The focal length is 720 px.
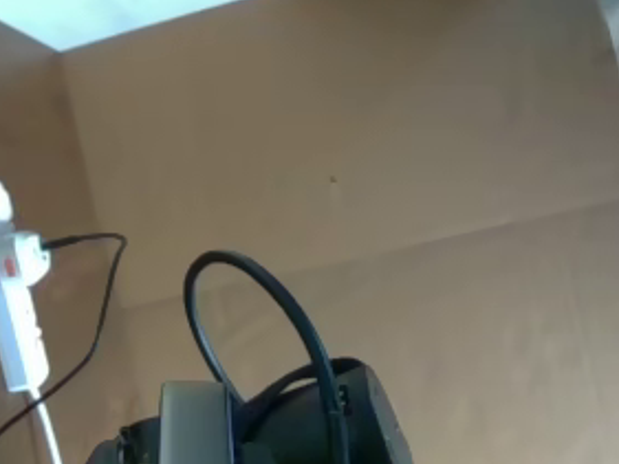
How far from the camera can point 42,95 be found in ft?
3.169

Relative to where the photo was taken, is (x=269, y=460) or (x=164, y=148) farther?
(x=164, y=148)

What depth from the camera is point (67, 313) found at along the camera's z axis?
0.866 meters

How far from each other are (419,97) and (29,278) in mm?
641

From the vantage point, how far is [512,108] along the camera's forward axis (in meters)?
1.072

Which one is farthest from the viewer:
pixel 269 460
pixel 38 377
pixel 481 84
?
pixel 481 84

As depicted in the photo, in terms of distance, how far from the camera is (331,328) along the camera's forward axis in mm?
1091

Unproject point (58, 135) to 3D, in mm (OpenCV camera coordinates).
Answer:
(-364, -140, 995)

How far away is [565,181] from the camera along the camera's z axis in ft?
3.529

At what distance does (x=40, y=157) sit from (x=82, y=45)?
267 millimetres

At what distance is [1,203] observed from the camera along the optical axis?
673 millimetres

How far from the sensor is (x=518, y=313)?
1086 mm

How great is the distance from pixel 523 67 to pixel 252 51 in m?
0.389

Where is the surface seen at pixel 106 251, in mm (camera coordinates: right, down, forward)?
(-320, 31, 1095)

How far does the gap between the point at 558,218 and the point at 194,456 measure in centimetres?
105.9

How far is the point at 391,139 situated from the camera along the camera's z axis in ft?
3.540

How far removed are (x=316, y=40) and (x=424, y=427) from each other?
59.6 cm

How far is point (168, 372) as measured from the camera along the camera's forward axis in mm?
1095

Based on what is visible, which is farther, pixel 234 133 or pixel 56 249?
pixel 234 133

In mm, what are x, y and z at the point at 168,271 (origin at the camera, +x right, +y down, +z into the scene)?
(-221, 61, 1094)

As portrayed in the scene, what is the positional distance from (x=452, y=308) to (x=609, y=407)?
25.8cm

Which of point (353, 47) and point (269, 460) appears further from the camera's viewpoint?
point (353, 47)

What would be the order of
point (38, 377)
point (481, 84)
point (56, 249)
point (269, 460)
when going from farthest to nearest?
point (481, 84), point (56, 249), point (38, 377), point (269, 460)
